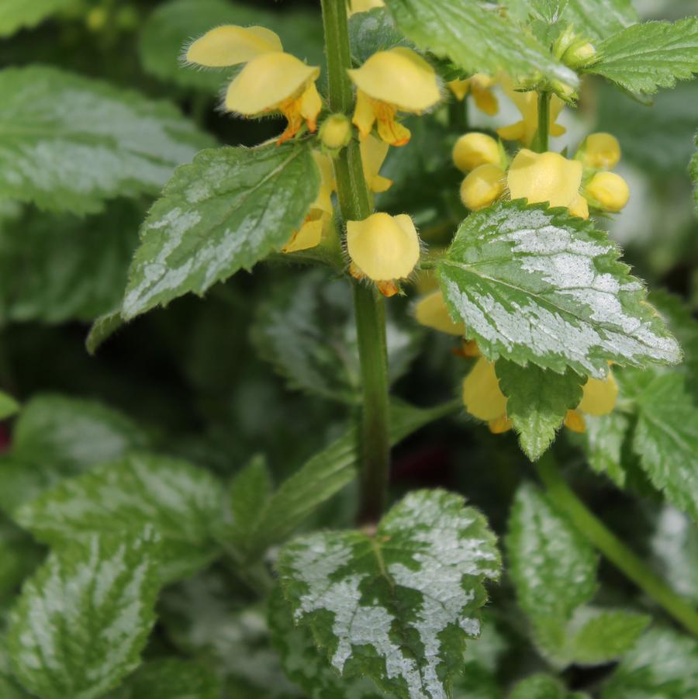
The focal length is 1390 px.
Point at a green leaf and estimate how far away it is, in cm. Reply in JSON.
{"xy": [550, 293], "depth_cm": 26.5}
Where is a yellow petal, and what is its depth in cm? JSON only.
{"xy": [268, 83], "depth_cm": 25.4}
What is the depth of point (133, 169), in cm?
38.0
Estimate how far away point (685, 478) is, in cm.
30.5
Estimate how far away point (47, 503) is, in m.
0.354
